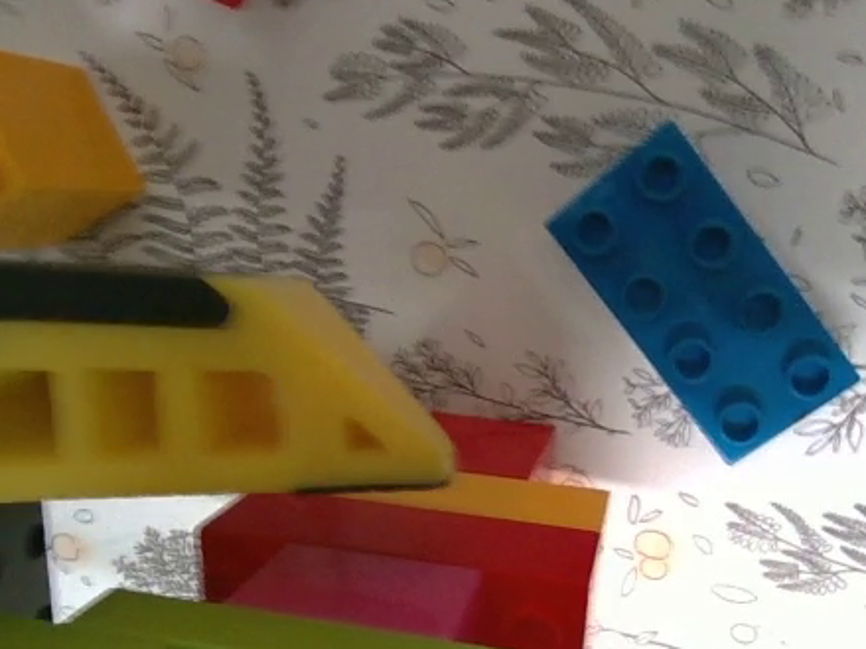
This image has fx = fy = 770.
Q: Length of the blue brick at column 655, row 233 (longest side)? I need it in centimeters.
A: 6.2
Q: the blue brick at column 655, row 233, width
I need it in centimeters.
A: 3.0
Q: How far into the scene is the blue brick at column 655, row 233, counting from the camera? I need it in centimeters.
A: 15.0
